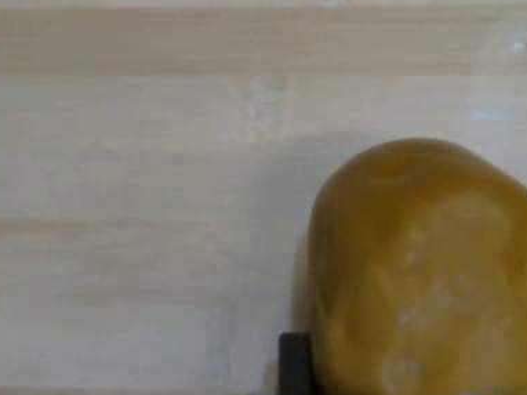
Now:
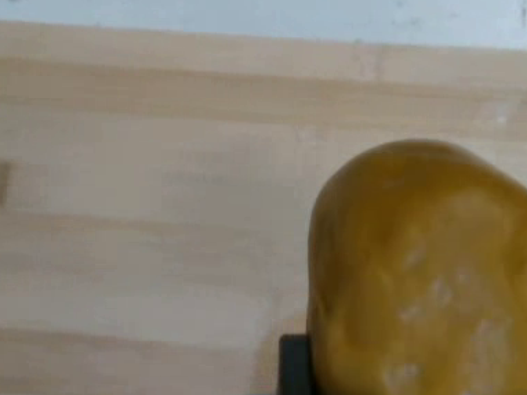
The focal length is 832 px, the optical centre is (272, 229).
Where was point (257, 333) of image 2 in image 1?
[210, 363]
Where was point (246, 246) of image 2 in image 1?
[188, 244]
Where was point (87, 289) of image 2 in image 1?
out of view
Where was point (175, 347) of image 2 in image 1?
[101, 391]
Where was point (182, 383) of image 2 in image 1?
out of view
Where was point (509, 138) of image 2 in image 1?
out of view
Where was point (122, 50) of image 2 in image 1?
out of view
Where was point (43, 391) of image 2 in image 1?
out of view
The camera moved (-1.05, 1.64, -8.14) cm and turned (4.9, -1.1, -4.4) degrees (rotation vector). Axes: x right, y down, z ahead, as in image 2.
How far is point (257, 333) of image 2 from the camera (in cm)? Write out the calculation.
In image 1: (210, 363)
Lens distortion: small
With the camera's turn undone = (210, 363) rotated by (-4.9, 1.1, 4.4) degrees = (212, 432)
Disparity in y = 432 − 333 = 99 px
Pixels from centre = 432 − 229 = 203 px
Depth = (focal length × move down − pixels from centre × move ahead) ÷ disparity = (832 × 1.64 − 203 × (-8.14)) ÷ 99 = (1364.48 − (-1652.42)) ÷ 99 = 3016.9 ÷ 99 = 30.5 cm
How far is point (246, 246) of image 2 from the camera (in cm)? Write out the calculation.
In image 1: (188, 244)
Lens distortion: small
With the camera's turn undone = (188, 244) rotated by (-4.9, 1.1, 4.4) degrees = (200, 309)
Disparity in y = 309 − 246 = 63 px
Pixels from centre = 309 − 229 = 80 px
Depth = (focal length × move down − pixels from centre × move ahead) ÷ disparity = (832 × 1.64 − 80 × (-8.14)) ÷ 63 = (1364.48 − (-651.2)) ÷ 63 = 2015.68 ÷ 63 = 32.0 cm
